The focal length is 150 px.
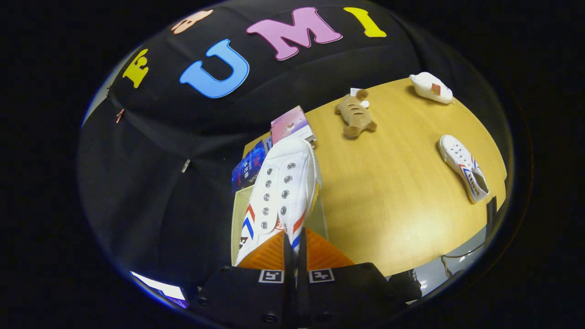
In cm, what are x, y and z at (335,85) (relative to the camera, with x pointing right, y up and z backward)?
(20.0, 49.8, -63.0)

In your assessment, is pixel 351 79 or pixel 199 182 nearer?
pixel 351 79

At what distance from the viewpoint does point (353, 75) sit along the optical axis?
1.879ft

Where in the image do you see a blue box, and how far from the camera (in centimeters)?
[249, 167], 63.6 centimeters

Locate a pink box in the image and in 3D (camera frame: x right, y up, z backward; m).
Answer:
(291, 124), at (-0.018, 0.208, -0.568)

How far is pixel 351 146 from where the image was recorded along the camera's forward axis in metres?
0.49

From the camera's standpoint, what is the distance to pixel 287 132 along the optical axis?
0.55 m

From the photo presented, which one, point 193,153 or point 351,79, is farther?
point 193,153

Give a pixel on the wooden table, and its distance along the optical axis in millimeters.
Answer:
(393, 201), 320 millimeters

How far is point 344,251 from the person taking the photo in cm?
31.9

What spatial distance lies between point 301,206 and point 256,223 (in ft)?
0.18

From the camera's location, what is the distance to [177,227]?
2.061 feet

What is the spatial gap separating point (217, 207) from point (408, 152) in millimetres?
1116

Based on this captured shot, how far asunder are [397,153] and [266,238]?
0.44 m

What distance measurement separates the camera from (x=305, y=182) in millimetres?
145

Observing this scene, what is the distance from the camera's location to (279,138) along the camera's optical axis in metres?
0.56

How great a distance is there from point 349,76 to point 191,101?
0.85m

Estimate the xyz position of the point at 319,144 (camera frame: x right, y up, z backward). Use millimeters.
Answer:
(89, 116, -574)

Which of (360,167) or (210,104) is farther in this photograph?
(210,104)

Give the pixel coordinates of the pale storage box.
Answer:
[235, 214]

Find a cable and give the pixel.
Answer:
[461, 256]

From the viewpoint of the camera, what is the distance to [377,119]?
0.48 metres

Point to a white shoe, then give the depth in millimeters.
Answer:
(281,192), 151 millimeters
